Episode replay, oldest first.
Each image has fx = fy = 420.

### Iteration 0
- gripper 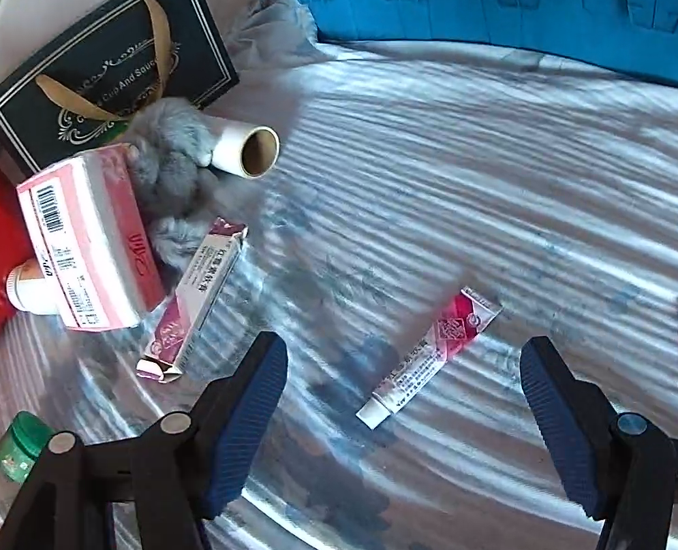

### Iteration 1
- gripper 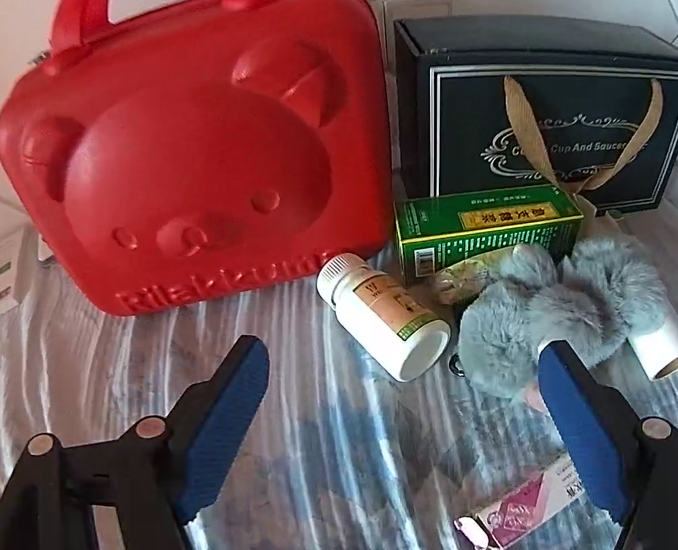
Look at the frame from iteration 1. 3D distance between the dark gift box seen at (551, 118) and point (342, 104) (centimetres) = 17.2
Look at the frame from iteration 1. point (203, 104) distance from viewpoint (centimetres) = 21.6
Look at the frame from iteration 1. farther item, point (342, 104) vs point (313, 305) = point (313, 305)
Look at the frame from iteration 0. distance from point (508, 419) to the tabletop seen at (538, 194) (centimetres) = 14.9
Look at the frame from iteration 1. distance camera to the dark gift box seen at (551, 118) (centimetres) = 28.1
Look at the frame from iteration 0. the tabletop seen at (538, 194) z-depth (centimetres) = 24.7
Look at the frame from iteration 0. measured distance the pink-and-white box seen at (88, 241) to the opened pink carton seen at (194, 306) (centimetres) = 8.1
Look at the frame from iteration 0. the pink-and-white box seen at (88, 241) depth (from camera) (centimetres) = 23.0
